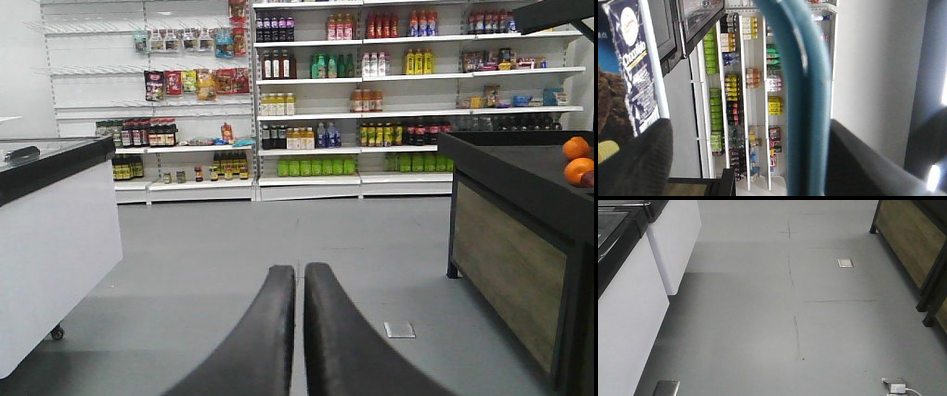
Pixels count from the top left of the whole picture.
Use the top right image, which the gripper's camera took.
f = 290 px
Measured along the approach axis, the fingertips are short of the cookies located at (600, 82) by 6.3 centimetres.
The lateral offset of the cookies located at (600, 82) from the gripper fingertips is 8.8 centimetres to the left.
